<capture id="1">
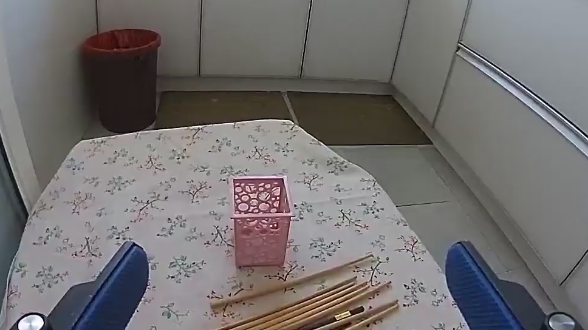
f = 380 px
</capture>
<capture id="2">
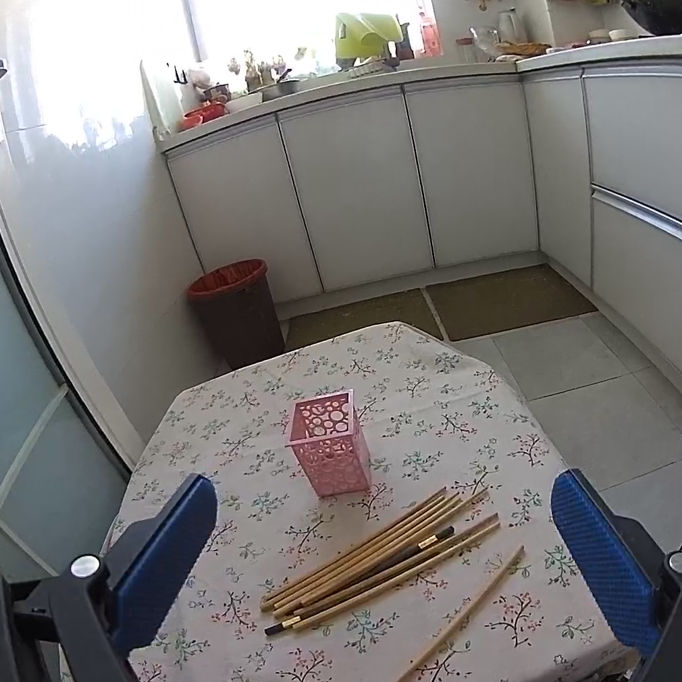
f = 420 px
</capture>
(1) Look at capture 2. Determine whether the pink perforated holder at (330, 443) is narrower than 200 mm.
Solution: yes
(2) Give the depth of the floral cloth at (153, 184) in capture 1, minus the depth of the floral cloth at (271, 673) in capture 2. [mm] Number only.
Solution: 288
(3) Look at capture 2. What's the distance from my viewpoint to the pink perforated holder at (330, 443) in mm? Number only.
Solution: 437
